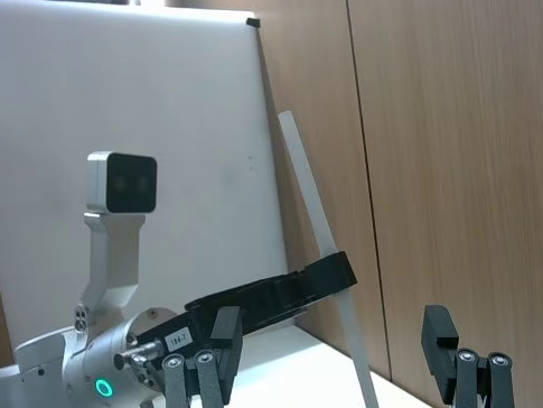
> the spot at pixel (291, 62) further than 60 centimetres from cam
yes
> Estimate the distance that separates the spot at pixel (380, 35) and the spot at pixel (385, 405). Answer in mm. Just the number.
503
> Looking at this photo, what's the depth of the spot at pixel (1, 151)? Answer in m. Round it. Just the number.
0.77
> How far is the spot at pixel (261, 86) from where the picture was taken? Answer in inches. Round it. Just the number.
37
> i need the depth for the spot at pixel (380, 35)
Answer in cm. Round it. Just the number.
56
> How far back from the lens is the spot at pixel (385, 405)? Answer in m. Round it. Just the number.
0.60
